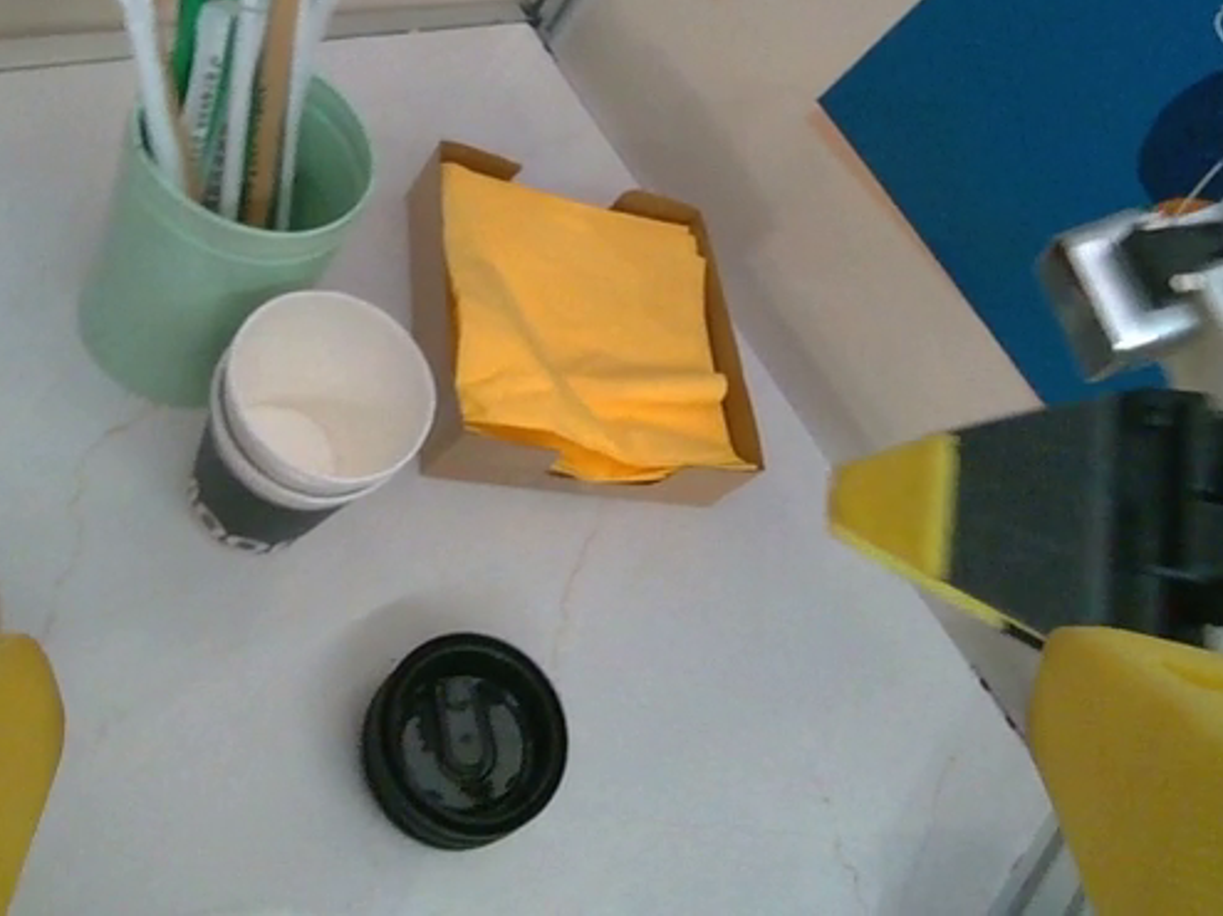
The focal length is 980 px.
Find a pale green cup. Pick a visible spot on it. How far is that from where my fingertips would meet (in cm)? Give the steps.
Where the fingertips would meet: at (542, 682), depth ≈ 9.4 cm
Pale green cup: at (181, 273), depth ≈ 41.0 cm
Forward = object depth − fingertip depth = 41.0 − 9.4 = 31.6 cm
Right of the fingertips ≈ -14.7 cm
Down from the fingertips ≈ -5.5 cm
Distance = √(forward² + right² + down²) = √(31.6² + (-14.7)² + (-5.5)²) = 35.3 cm
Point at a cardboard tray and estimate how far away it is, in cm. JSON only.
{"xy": [461, 456], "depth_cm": 53.3}
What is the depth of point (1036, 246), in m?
0.644
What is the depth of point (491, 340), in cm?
53.4
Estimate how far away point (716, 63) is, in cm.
78.5
